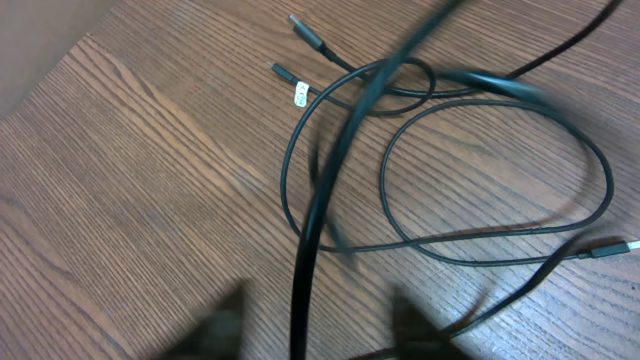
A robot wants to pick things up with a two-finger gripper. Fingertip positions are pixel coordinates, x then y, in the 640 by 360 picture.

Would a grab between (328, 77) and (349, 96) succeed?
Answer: Yes

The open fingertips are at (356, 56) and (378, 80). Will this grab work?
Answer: No

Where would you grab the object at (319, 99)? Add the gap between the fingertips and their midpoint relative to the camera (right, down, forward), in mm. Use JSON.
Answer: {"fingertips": [[321, 80], [343, 103]], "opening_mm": 30, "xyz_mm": [10, -74, 270]}

